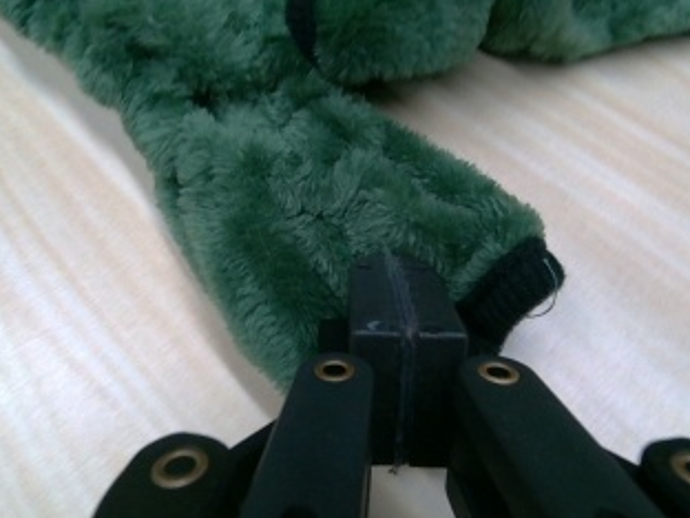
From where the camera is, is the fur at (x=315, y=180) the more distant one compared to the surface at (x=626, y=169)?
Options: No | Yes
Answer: No
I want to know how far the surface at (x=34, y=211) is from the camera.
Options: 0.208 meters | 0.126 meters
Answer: 0.126 meters
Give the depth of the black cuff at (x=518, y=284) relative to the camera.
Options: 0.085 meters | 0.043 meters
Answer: 0.085 meters
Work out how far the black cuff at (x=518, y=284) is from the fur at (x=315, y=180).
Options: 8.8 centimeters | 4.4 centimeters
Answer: 4.4 centimeters
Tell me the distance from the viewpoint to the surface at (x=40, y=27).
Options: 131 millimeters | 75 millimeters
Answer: 131 millimeters
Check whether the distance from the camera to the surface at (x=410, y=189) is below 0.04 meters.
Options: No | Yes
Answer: No
